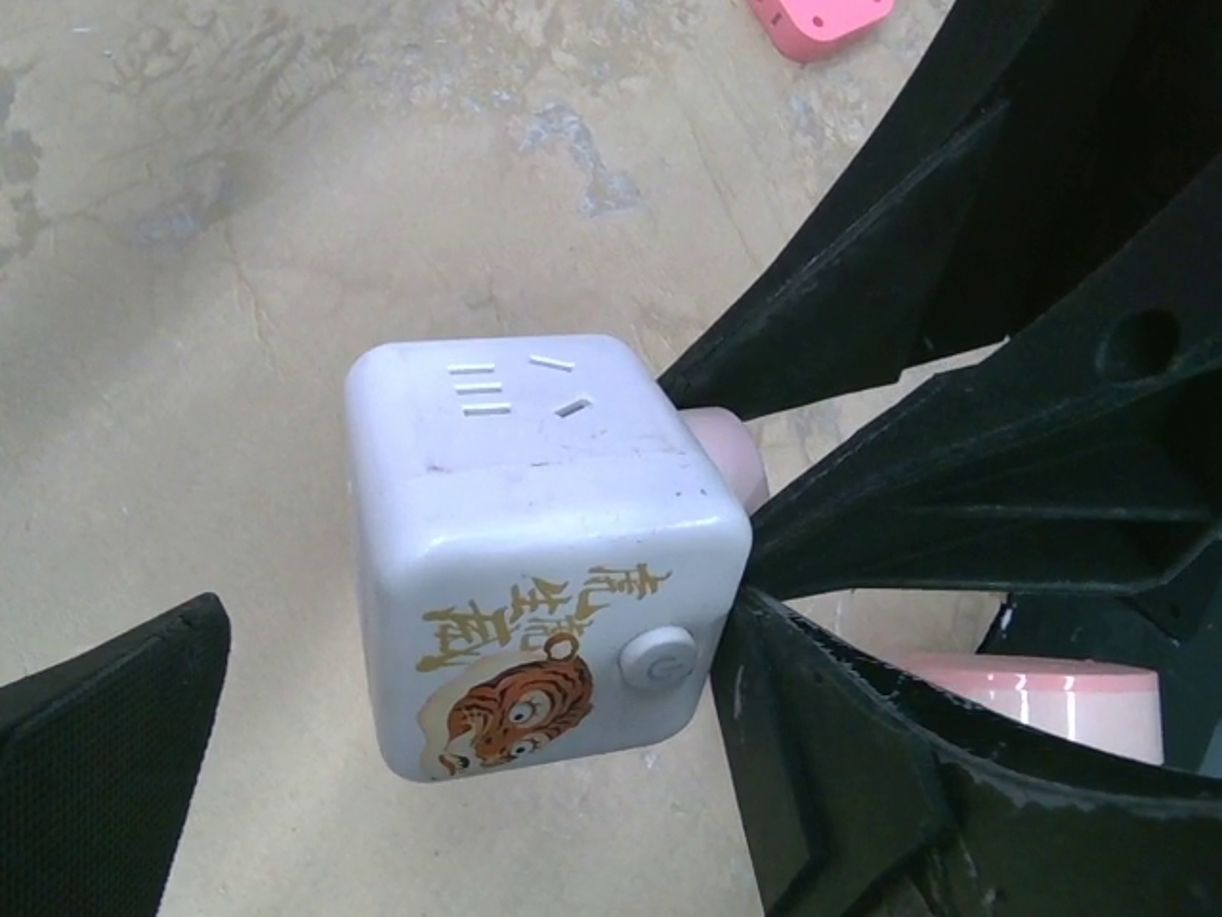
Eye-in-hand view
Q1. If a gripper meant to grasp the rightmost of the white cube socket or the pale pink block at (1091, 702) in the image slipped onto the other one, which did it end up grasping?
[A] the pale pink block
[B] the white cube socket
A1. B

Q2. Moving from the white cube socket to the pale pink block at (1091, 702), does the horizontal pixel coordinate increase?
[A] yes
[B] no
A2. A

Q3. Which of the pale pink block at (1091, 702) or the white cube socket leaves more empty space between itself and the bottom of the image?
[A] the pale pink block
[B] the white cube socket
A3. B

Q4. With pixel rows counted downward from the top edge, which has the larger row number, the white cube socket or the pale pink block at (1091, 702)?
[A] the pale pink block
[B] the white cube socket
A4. A

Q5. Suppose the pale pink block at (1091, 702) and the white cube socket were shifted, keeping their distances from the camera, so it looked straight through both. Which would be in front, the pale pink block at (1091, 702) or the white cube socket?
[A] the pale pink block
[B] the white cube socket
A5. B

